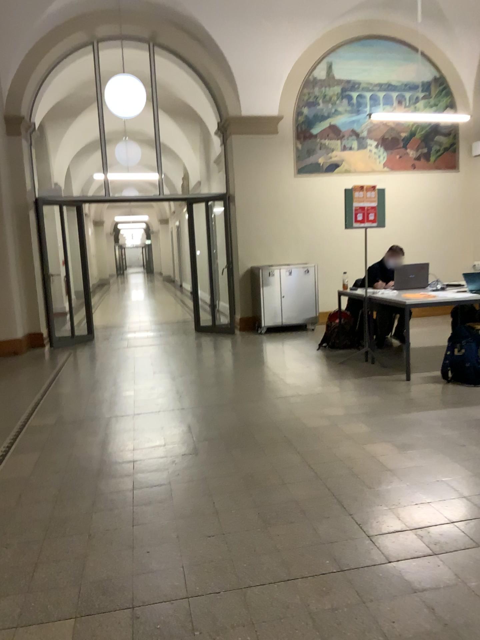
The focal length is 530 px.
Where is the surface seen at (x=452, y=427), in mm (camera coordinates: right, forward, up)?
(1409, 3518, -755)

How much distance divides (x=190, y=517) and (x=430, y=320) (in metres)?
3.11

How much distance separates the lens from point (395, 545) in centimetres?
219

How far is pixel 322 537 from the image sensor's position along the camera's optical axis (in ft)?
7.49

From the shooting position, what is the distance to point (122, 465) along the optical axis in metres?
3.19

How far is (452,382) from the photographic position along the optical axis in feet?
14.9

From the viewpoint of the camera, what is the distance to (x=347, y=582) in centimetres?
197

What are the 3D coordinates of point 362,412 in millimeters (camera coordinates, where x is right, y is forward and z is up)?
(912, 3938, -735)

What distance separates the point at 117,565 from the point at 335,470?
1.30m

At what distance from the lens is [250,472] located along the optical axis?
299 centimetres

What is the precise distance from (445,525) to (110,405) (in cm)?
290

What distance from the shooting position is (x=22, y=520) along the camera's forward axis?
259cm

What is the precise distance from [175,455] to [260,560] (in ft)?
4.16

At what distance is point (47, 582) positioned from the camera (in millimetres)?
2086

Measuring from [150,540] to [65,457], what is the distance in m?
1.24

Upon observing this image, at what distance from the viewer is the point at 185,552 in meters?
2.23

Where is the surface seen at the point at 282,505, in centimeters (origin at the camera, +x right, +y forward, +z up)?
(21, 259, -93)
